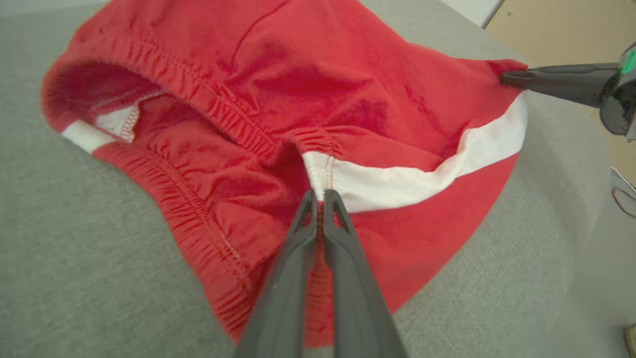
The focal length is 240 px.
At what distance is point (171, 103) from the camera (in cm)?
12.7

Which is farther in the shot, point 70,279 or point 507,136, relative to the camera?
point 507,136

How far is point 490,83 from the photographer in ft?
0.694

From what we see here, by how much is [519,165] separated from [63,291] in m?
0.322

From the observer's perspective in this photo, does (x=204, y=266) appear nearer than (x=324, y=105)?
Yes

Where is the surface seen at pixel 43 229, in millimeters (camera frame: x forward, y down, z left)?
(99, 25, 118)

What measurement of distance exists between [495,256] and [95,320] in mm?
220

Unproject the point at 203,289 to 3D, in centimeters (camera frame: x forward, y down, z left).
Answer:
(10.0, 4.9, 4.7)

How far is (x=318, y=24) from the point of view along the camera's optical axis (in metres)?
0.137

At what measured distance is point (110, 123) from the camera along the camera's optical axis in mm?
122

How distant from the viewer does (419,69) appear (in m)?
0.190

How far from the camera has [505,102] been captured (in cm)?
20.8

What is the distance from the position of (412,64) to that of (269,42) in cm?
12.1

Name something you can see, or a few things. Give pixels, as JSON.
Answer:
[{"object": "waistband", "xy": [318, 143]}]

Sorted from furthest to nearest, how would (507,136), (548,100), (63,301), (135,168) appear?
(548,100) → (507,136) → (135,168) → (63,301)

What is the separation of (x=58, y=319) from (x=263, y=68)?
13.7 cm

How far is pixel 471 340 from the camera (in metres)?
0.132

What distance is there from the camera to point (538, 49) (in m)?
1.010
